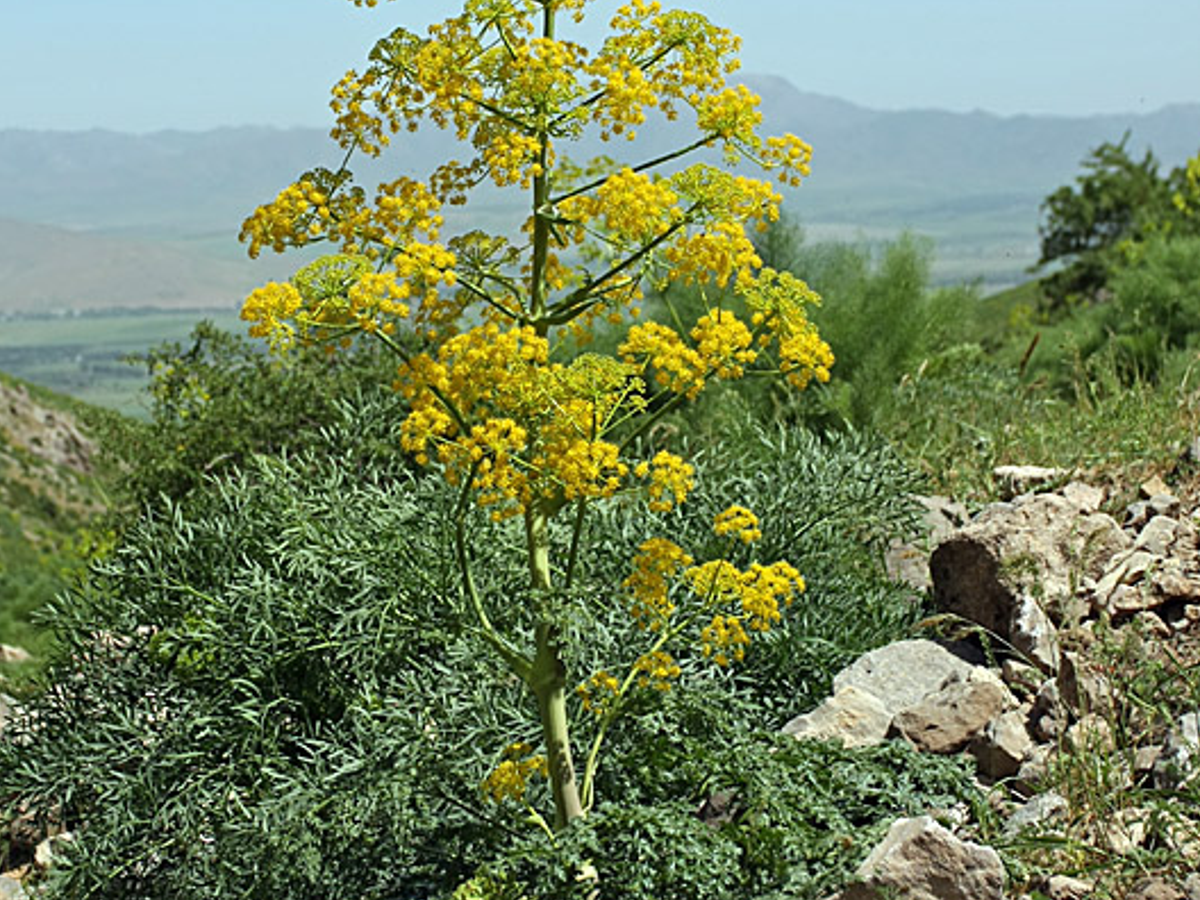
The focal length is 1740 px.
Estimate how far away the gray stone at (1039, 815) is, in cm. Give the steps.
Edges: (1002, 826), (1068, 802)
Physical size ≈ 17.8 cm
Apparent size = √((1068 - 1002)² + (826 - 802)²) = 70 px
Distance from the camera = focal length × physical size / apparent size = 1740 × 17.8 / 70 = 442.5 cm
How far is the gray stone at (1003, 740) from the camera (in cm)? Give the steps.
Edges: (976, 764), (1034, 741)
Physical size ≈ 17.2 cm
Apparent size = √((1034 - 976)² + (764 - 741)²) = 62 px
Distance from the camera = focal length × physical size / apparent size = 1740 × 17.2 / 62 = 482.7 cm
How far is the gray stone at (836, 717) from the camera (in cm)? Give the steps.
Edges: (789, 721), (887, 738)
Physical size ≈ 27.3 cm
Apparent size = √((887 - 789)² + (738 - 721)²) = 99 px
Distance from the camera = focal length × physical size / apparent size = 1740 × 27.3 / 99 = 479.8 cm
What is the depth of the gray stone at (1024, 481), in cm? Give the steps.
Edges: (993, 485), (1062, 469)
Physical size ≈ 27.1 cm
Apparent size = √((1062 - 993)² + (485 - 469)²) = 71 px
Distance from the camera = focal length × physical size / apparent size = 1740 × 27.1 / 71 = 664.1 cm
